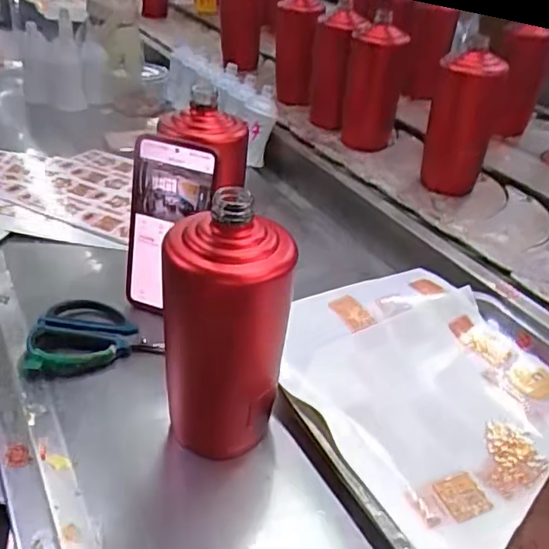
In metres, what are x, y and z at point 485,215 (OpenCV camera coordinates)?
(0.286, -0.080, 0.753)

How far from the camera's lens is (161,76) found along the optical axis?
3.491ft

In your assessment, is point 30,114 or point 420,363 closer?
point 420,363

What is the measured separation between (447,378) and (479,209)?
352mm

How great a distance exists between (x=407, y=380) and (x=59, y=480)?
0.28m

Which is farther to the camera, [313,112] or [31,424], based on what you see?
[313,112]

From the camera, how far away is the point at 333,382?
1.531 feet

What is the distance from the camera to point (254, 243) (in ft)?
1.10

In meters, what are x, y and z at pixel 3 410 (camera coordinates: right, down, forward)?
(-0.208, 0.105, 0.426)

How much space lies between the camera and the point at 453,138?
0.76m

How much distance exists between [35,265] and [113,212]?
11.4 cm

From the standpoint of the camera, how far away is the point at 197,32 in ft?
5.01

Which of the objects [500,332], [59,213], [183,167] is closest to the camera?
[183,167]

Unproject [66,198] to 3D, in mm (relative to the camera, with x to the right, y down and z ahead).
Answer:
(-269, -99, 720)

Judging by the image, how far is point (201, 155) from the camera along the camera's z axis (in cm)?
48.0

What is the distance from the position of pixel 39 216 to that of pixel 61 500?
0.41 metres

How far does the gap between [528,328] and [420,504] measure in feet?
0.84

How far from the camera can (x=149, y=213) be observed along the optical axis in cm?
51.3

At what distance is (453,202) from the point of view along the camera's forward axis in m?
0.77

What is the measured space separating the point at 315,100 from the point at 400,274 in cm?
54.7

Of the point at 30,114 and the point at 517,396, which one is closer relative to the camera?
the point at 517,396

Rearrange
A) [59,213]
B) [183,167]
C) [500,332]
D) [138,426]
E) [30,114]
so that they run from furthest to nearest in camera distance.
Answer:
[30,114]
[59,213]
[500,332]
[183,167]
[138,426]

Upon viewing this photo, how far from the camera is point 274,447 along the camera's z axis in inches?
16.86
